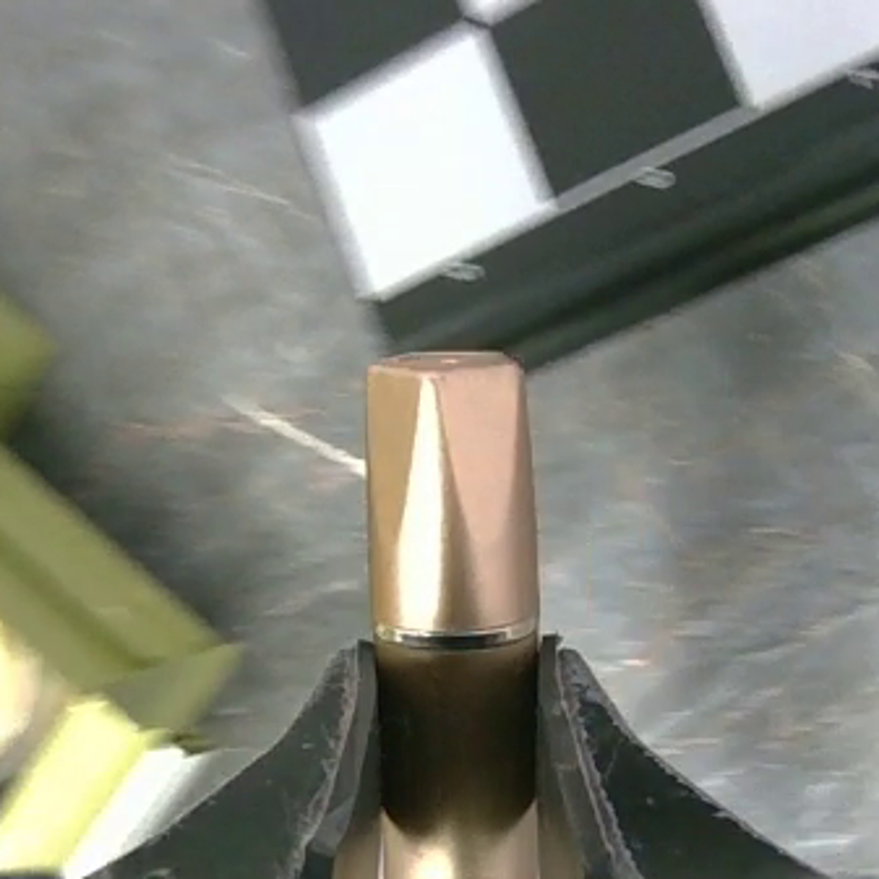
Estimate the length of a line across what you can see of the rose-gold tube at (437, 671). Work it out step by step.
Actual size ≈ 1.8 cm
Opposite edges: (378, 673), (532, 668)
Size in the image = √((532 − 378)² + (673 − 668)²) = 154 px
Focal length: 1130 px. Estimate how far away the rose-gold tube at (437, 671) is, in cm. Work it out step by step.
Distance from the camera = focal length × actual size ÷ size in the image = 1130 × 1.8 ÷ 154 = 13.2 cm
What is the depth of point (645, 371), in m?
0.22
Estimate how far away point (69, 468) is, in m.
0.26
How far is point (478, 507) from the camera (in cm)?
12.5
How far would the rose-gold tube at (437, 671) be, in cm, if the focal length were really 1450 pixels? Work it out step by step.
Distance from the camera = focal length × actual size ÷ size in the image = 1450 × 1.8 ÷ 154 = 16.9 cm
